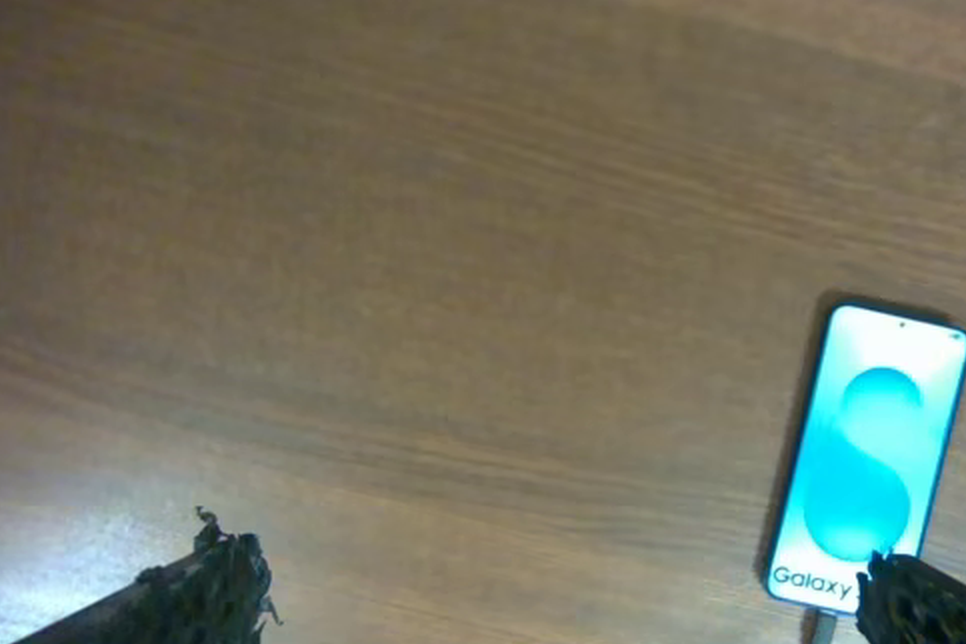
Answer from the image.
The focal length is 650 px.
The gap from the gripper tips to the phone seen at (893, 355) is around twenty-nine centimetres.
